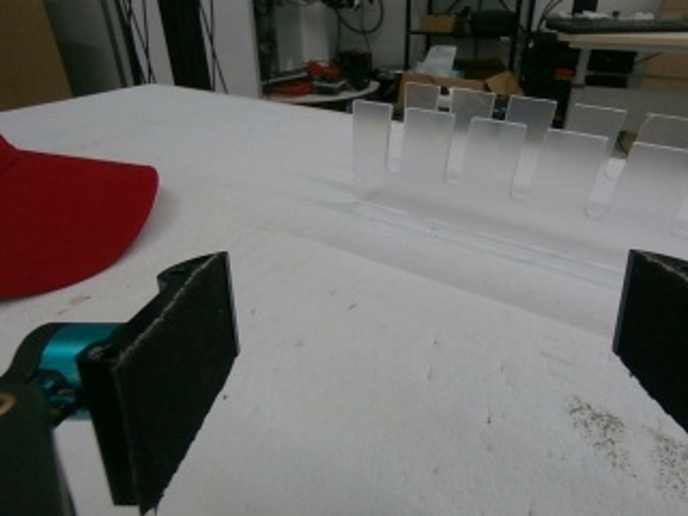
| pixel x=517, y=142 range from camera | 22.8 centimetres |
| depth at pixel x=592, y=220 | 22.3 centimetres |
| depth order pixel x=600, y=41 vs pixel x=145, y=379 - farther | pixel x=600, y=41 |
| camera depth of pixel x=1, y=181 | 30.1 centimetres |
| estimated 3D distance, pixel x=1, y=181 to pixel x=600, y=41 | 137.3 centimetres |
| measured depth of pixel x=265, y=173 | 36.1 centimetres |
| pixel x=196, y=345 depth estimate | 8.3 centimetres |
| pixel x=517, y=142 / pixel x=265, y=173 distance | 19.7 centimetres |
